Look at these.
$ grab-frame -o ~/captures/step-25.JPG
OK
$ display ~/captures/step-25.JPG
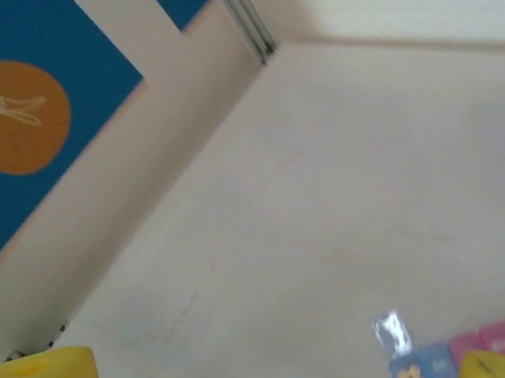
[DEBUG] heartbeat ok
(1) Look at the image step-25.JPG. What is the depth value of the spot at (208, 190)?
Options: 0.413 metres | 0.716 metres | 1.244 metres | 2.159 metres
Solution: 0.716 metres
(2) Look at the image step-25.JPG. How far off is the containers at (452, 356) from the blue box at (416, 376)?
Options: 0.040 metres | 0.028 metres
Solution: 0.040 metres
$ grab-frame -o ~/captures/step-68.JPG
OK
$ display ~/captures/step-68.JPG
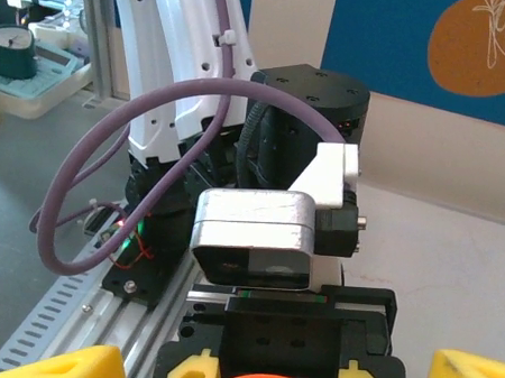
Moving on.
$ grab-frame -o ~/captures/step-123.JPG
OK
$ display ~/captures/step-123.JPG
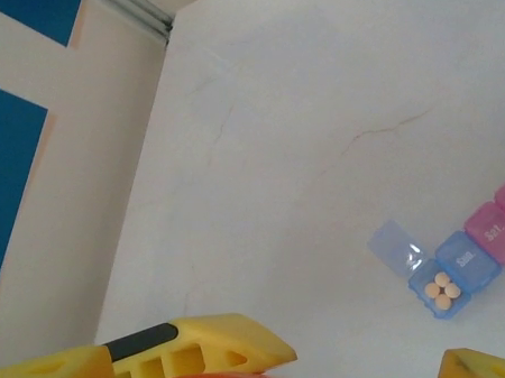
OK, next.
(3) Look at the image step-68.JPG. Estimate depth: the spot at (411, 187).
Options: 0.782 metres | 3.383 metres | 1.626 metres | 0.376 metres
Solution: 0.782 metres
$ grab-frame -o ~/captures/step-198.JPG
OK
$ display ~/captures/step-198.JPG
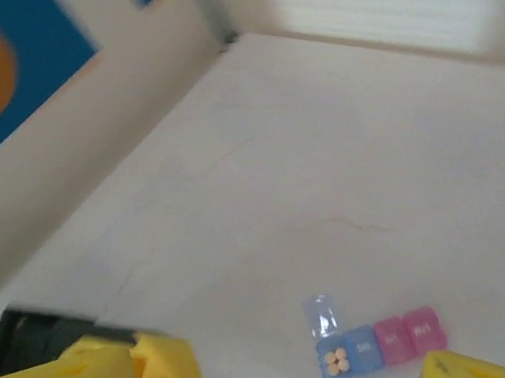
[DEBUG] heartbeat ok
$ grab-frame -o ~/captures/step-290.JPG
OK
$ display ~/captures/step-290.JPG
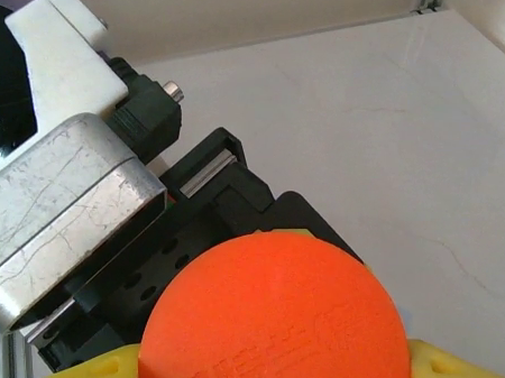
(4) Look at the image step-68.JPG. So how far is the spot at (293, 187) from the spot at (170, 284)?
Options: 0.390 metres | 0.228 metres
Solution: 0.390 metres
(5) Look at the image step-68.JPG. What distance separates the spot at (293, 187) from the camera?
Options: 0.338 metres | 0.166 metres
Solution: 0.166 metres
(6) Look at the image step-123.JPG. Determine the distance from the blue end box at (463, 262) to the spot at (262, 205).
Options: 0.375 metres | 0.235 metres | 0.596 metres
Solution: 0.235 metres
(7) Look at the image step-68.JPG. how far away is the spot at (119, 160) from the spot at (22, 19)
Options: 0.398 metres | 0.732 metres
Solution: 0.732 metres
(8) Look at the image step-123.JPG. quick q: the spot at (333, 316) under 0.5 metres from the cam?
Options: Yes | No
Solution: Yes
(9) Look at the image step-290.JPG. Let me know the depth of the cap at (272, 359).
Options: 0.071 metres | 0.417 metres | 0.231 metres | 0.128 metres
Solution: 0.071 metres
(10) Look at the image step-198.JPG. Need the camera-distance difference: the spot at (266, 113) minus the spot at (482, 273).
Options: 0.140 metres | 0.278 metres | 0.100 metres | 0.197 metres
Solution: 0.278 metres
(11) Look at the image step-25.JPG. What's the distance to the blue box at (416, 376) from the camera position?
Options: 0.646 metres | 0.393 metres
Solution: 0.393 metres
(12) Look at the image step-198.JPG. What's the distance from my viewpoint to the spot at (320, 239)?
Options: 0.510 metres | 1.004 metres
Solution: 0.510 metres
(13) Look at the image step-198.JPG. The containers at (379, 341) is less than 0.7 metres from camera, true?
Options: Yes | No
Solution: Yes
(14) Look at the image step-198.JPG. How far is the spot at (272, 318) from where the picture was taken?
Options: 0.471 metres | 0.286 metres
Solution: 0.471 metres
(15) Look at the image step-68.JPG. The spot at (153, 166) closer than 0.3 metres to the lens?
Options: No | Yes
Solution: No
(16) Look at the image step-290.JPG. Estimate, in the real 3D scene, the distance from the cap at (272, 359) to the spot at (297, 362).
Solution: 0.004 metres.
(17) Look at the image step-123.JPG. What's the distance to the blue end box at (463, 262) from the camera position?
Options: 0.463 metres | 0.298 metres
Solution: 0.298 metres
